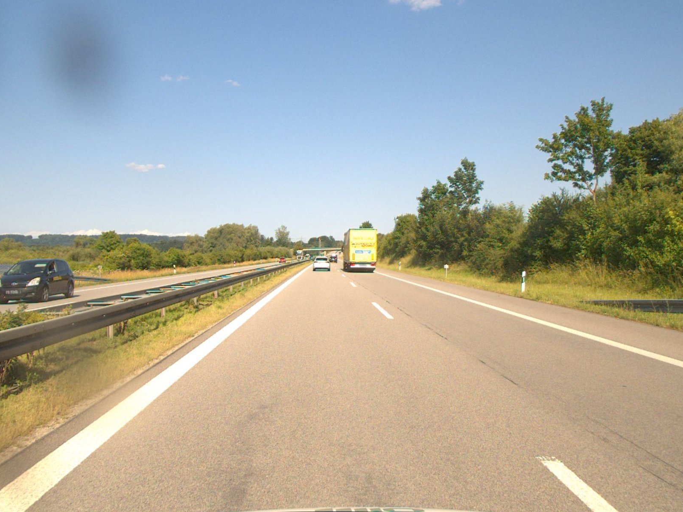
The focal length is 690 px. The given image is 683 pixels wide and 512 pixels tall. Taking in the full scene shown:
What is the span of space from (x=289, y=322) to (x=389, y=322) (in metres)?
2.34

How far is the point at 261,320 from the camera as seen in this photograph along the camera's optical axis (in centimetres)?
1644

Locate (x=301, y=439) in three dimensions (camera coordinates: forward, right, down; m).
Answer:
(5.72, -0.33, 1.45)

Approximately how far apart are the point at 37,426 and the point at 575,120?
32652mm

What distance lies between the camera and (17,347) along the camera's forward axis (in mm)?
7348

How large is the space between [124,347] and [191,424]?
5.11 meters

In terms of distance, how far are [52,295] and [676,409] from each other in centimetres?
2544

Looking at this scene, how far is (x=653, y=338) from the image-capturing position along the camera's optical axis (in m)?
13.6

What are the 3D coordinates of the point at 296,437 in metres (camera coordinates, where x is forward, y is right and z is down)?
(5.97, -0.39, 1.50)

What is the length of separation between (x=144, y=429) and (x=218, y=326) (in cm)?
891

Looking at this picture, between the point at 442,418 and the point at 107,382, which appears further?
the point at 107,382

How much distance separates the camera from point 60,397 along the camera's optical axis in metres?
7.18

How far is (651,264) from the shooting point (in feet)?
86.1

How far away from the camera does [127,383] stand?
27.3 ft

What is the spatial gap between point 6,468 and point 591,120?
33.1m

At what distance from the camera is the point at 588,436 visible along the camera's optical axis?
19.8 ft

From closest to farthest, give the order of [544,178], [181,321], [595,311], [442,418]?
[442,418]
[181,321]
[595,311]
[544,178]

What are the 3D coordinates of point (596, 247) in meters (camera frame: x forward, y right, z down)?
(32.39, 11.94, -0.39)

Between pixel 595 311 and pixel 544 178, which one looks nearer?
pixel 595 311

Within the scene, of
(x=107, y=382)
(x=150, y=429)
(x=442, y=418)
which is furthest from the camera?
(x=107, y=382)

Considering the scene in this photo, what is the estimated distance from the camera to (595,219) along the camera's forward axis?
33485 mm

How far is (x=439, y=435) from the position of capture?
19.6ft
